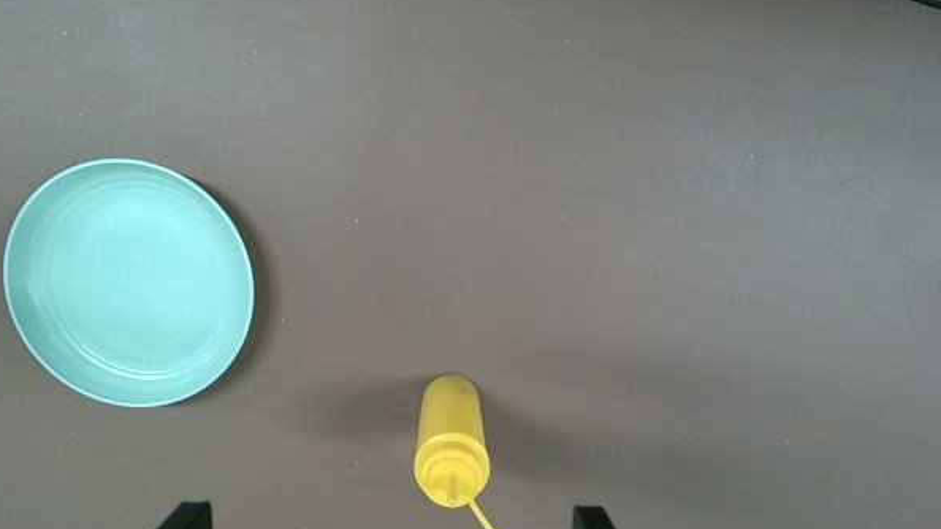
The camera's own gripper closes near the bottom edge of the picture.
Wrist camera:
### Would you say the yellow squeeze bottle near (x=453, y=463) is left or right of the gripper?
right

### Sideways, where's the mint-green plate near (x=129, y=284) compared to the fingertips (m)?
0.239 meters left

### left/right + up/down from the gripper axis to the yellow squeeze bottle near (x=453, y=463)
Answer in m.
0.023 meters right and 0.066 meters down

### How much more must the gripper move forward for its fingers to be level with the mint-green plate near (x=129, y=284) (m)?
0.344 meters

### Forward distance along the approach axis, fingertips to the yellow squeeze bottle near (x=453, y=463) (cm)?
20.3 centimeters

